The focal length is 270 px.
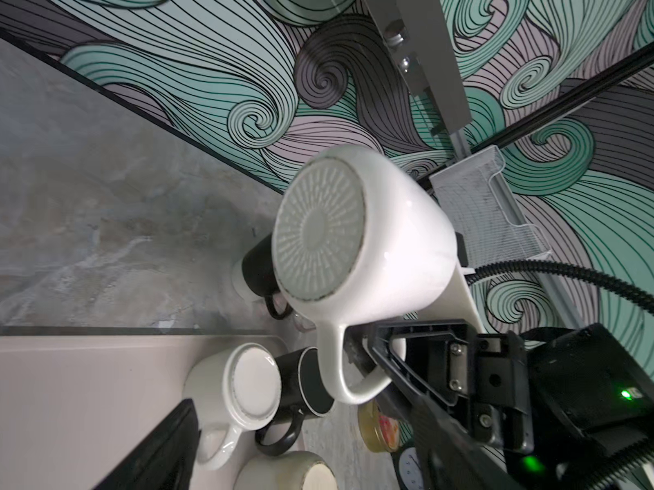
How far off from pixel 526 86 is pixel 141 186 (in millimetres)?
783

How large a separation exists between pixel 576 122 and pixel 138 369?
95.4 centimetres

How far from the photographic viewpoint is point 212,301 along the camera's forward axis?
0.39m

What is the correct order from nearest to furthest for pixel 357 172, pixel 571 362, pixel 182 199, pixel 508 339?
pixel 357 172 → pixel 508 339 → pixel 571 362 → pixel 182 199

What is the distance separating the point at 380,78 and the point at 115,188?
1.569 feet

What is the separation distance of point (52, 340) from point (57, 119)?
25.2cm

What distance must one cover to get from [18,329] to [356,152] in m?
0.31

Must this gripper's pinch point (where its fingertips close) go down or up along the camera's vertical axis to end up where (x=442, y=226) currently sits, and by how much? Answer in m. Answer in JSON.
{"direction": "up", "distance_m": 0.062}

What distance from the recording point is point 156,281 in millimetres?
327

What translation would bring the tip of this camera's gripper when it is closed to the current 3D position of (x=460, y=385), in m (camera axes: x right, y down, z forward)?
(0.090, 0.027, 0.082)

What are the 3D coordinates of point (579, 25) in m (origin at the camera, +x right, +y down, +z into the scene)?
(0.454, -0.372, 0.553)

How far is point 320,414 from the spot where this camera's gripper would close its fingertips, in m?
0.27

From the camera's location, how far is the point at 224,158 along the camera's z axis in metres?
0.57

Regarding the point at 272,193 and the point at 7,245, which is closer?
the point at 7,245

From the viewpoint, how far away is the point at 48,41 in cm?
33.7

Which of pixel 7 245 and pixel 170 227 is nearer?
pixel 7 245

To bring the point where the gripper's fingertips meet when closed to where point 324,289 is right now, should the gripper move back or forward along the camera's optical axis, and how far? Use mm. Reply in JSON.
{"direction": "forward", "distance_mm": 39}

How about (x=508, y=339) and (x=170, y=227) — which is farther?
(x=170, y=227)

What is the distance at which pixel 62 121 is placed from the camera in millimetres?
311

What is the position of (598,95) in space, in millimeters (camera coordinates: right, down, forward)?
(599, -311, 678)

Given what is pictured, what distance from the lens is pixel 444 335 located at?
0.19 m

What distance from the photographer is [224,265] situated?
428 millimetres

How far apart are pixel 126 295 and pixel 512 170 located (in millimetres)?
849

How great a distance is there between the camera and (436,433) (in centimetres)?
7.9

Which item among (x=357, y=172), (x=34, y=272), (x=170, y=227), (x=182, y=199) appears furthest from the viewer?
(x=182, y=199)

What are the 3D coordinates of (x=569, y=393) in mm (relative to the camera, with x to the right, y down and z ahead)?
(167, 97, 204)

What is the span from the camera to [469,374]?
179mm
